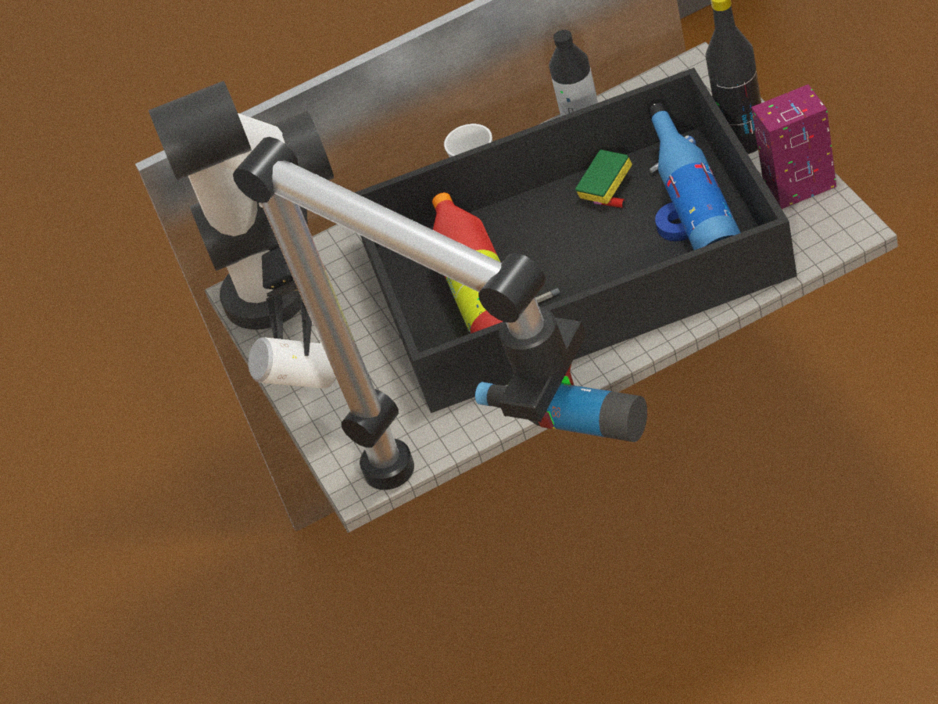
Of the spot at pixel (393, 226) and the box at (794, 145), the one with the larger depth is the box at (794, 145).
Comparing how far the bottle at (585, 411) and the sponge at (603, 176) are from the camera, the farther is the sponge.
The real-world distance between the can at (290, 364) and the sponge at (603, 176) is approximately 0.66 m.
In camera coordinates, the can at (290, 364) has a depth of 3.25 m.
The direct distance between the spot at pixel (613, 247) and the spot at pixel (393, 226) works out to 0.81 m.
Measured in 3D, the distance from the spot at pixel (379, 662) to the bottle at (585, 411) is 1.33 m.
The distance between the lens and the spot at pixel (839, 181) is 3.54 m.
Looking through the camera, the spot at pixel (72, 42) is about 5.53 m away.
